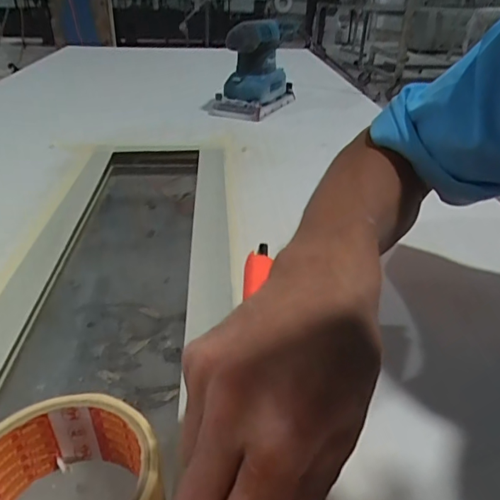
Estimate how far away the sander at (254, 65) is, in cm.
88.0
